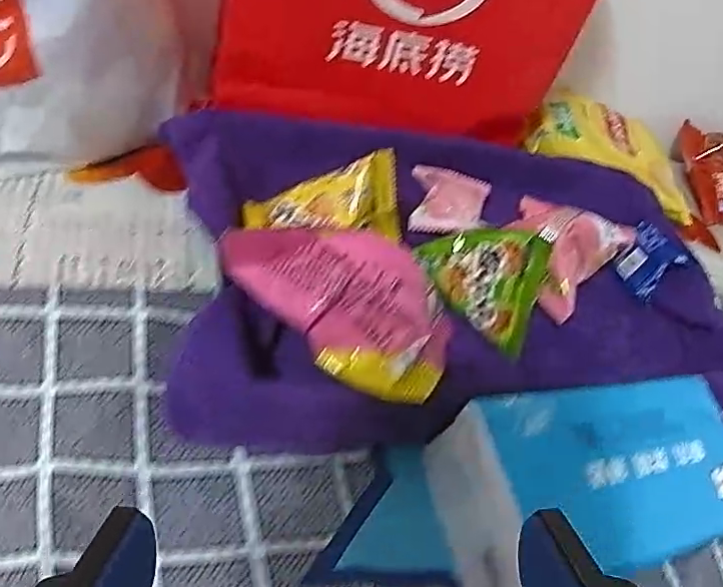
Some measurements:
**Question:** I'd like the distance from the camera to the spot at x=382, y=36.
**Answer:** Somewhere near 14.3 in.

**Question:** Length of the straight line joining the spot at x=565, y=251 and the spot at x=670, y=291?
**Answer:** roughly 4.7 in

**Question:** i need the depth for the spot at x=670, y=291
**Answer:** Maybe 15.9 in.

**Question:** How far is the spot at x=389, y=521 from where the picture was taken?
**Answer:** That's 10.0 in.

**Question:** Please report the distance between the lens and the spot at x=565, y=251.
**Answer:** It's roughly 13.7 in from the lens.

**Question:** Please verify whether the lens is less than 6 in from the spot at x=356, y=26. Write 1 for yes and 0 for no.
**Answer:** 0

**Question:** which of the spot at x=529, y=185 and the spot at x=214, y=278 does the camera see from farther away
**Answer:** The spot at x=529, y=185.

